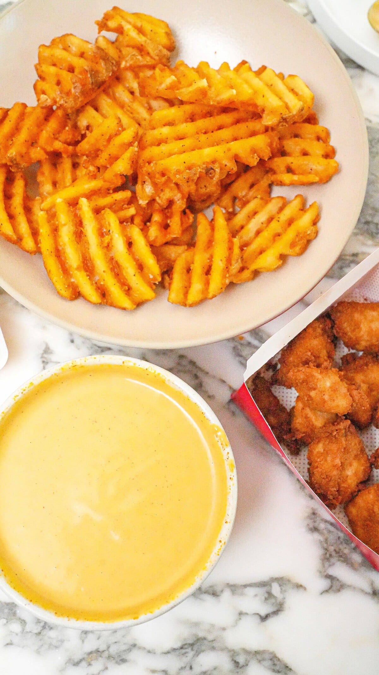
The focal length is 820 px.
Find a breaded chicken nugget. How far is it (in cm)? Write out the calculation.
Position in the image: (337, 463)
Opposite edges: (334, 508), (342, 420)
Apparent span = √((342 − 334)² + (508 − 420)²) = 88 px
Real span ≈ 3.5 cm
Depth = focal length × real span ÷ apparent span = 820 × 3.5 ÷ 88 = 32.6 cm
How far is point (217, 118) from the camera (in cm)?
32.0
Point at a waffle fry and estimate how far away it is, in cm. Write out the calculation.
Position in the image: (232, 89)
Opposite edges: (142, 75), (312, 100)
Apparent span = √((312 − 142)² + (100 − 75)²) = 172 px
Real span ≈ 6.7 cm
Depth = focal length × real span ÷ apparent span = 820 × 6.7 ÷ 172 = 31.9 cm
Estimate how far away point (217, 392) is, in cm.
35.7
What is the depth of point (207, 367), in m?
0.357
